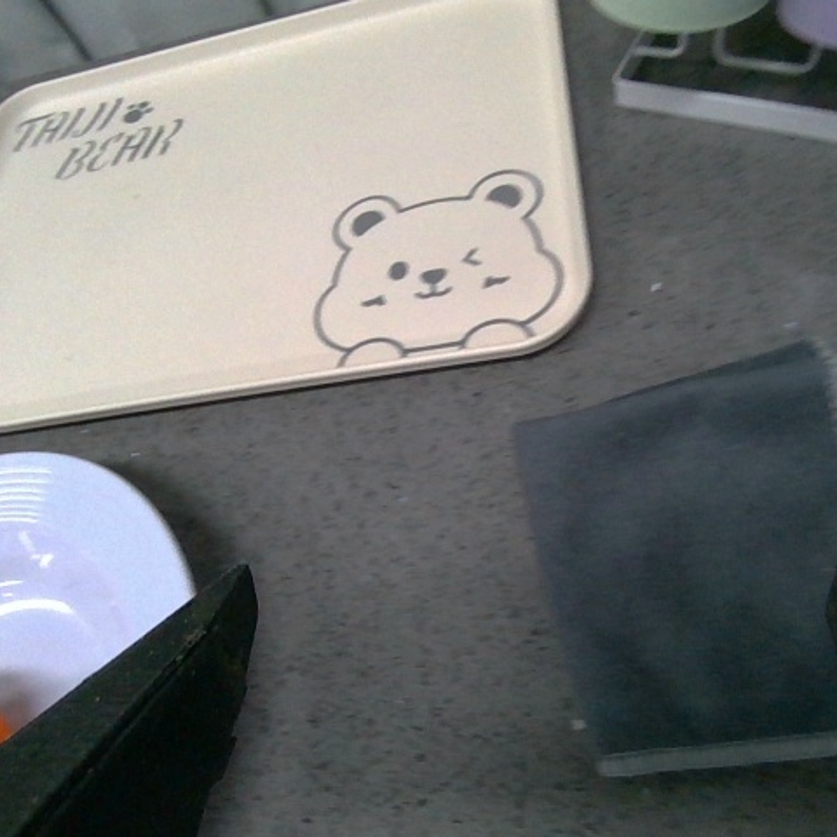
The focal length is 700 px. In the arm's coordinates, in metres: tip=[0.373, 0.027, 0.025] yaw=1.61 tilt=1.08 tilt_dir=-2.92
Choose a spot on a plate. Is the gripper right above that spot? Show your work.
Plate: at (47, 565)
Going straight down, the gripper lands at: (634, 714)
Offset right in the picture ≈ -0.234 m
Offset up in the picture ≈ 0.061 m
Picture right, in the arm's axes = (cos(yaw), sin(yaw)) = (cos(1.61), sin(1.61)) = (-0.039, 0.999)
Picture up, in the arm's axes = (-sin(yaw), cos(yaw)) = (-0.999, -0.039)
Move = offset right × picture right + offset up × picture up = -0.234 × (-0.039, 0.999) + 0.061 × (-0.999, -0.039) = (-0.052, -0.236) m
New position = tip + move = (0.373, 0.027) + (-0.052, -0.236) = (0.321, -0.209) m
Length of the move = √((-0.052)² + (-0.236)²) = 0.242 m
Lined up (within 0.02 m)? 0.242 ≥ 0.02, so no
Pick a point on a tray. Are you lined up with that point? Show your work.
Tray: at (323, 196)
Going straight down, the gripper lands at: (634, 714)
Offset right in the picture ≈ -0.132 m
Offset up in the picture ≈ 0.255 m
Picture right, in the arm's axes = (cos(yaw), sin(yaw)) = (cos(1.61), sin(1.61)) = (-0.039, 0.999)
Picture up, in the arm's axes = (-sin(yaw), cos(yaw)) = (-0.999, -0.039)
Move = offset right × picture right + offset up × picture up = -0.132 × (-0.039, 0.999) + 0.255 × (-0.999, -0.039) = (-0.250, -0.142) m
New position = tip + move = (0.373, 0.027) + (-0.250, -0.142) = (0.123, -0.115) m
Length of the move = √((-0.250)² + (-0.142)²) = 0.288 m
Lined up (within 0.02 m)? 0.288 ≥ 0.02, so no
